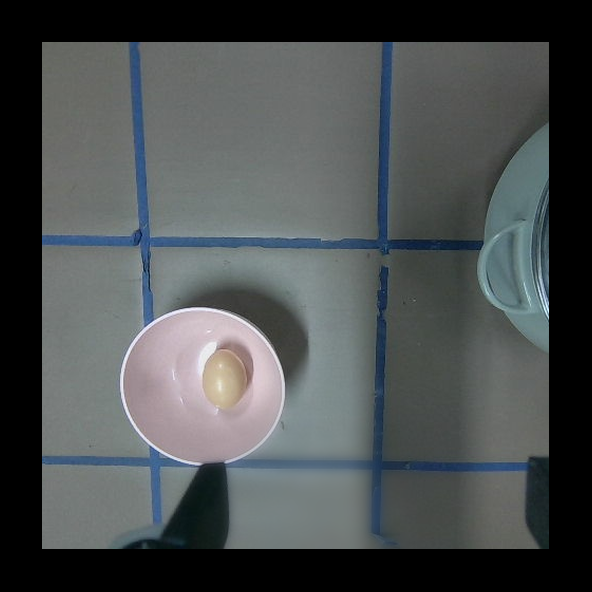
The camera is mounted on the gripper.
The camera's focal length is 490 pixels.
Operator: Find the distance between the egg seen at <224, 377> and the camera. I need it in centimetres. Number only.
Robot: 47.2
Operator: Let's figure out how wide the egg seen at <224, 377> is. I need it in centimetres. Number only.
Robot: 4.1
